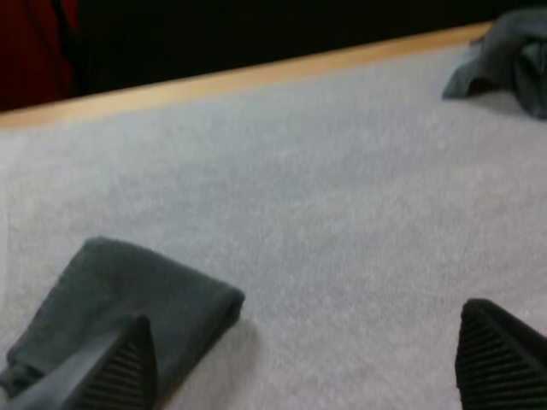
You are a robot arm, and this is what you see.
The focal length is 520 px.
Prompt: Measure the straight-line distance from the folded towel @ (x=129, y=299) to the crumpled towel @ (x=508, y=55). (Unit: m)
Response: Best guess: 0.512 m.

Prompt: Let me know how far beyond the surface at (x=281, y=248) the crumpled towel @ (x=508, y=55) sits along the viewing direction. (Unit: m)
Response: It's 0.129 m farther away.

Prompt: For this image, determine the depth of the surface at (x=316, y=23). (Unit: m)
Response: It's 1.030 m away.

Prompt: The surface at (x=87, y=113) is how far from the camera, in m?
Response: 0.705 m.

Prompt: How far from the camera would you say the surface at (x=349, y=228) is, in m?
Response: The surface at (x=349, y=228) sits about 0.507 m away.

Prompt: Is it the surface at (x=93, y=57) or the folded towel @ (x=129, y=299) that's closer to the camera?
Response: The nearer one is the folded towel @ (x=129, y=299).

